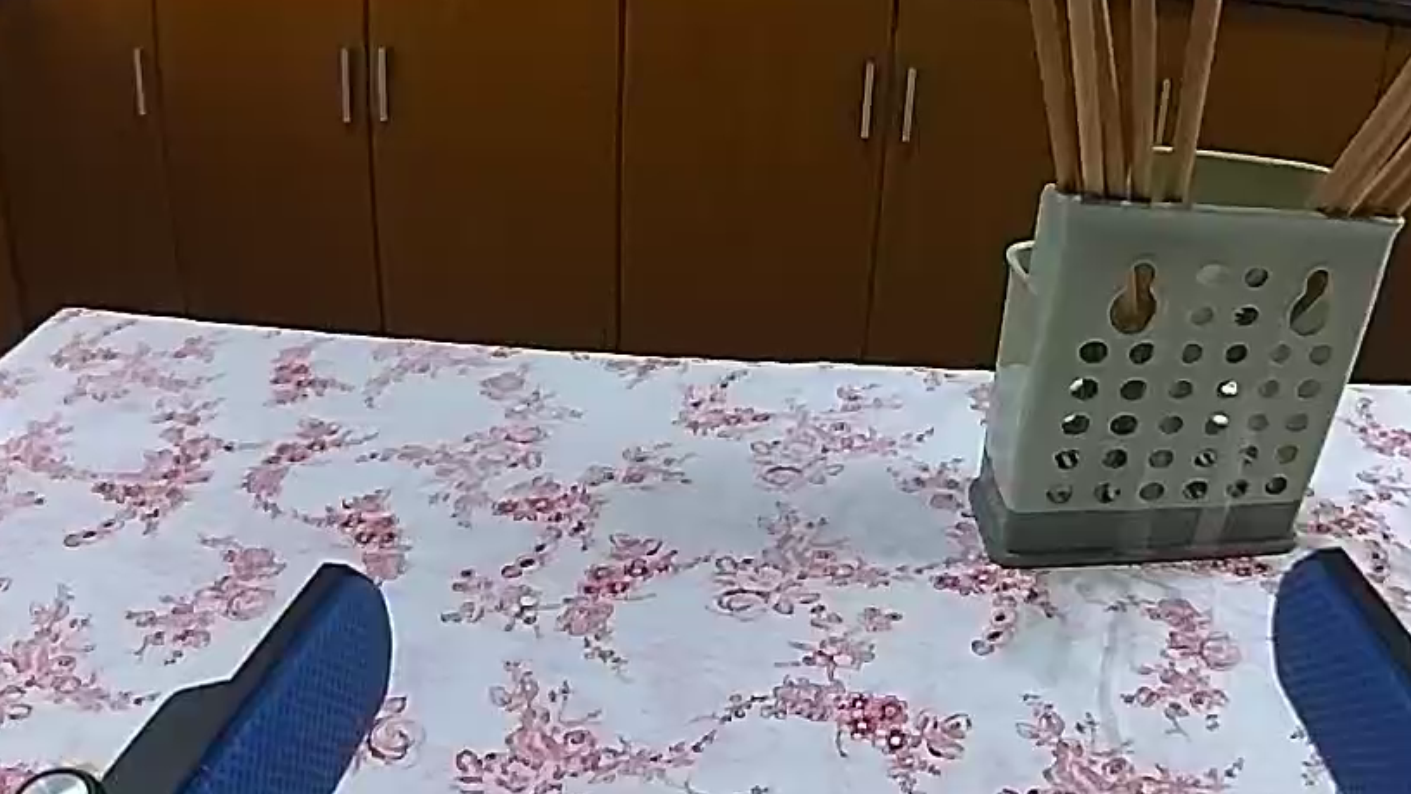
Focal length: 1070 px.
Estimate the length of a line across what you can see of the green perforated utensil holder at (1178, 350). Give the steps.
True size ≈ 15.6 cm
Edge pixels: (1154, 560), (1217, 155)
Apparent size = √((1217 - 1154)² + (560 - 155)²) = 410 px
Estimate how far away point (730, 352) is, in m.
1.643
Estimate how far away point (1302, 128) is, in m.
1.566
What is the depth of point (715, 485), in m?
0.411
